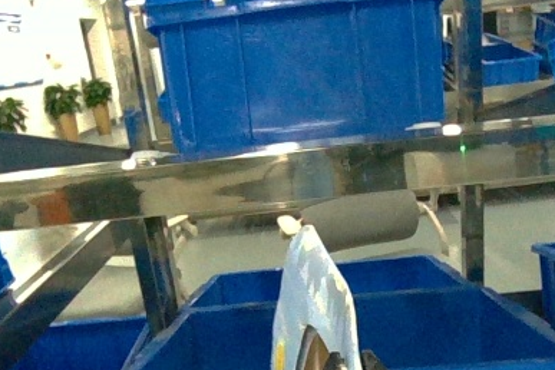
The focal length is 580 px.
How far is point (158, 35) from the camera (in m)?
0.682
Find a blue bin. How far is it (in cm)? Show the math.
Location: (244, 88)
Edges: (167, 85), (439, 51)
Size in pixels = √((439 - 167)² + (85 - 51)²) = 274 px
Real size ≈ 32.3 cm
Depth = focal length × real size / size in pixels = 580 × 32.3 / 274 = 68.4 cm
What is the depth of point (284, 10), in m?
0.662
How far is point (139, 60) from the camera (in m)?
1.066
